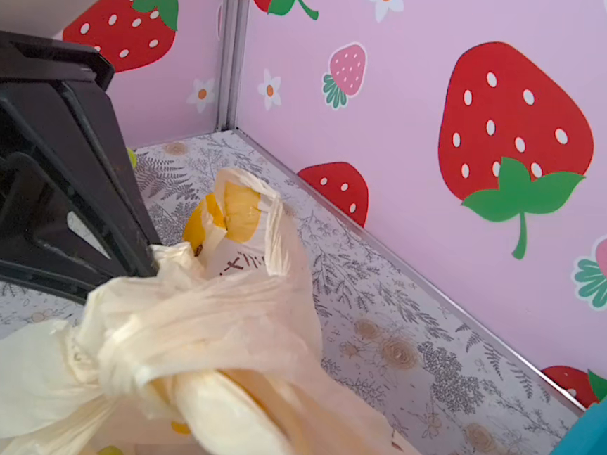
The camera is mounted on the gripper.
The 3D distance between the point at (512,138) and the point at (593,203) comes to 10.2 cm.
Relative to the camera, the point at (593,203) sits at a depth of 48.6 cm.
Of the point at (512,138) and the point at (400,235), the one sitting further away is the point at (400,235).
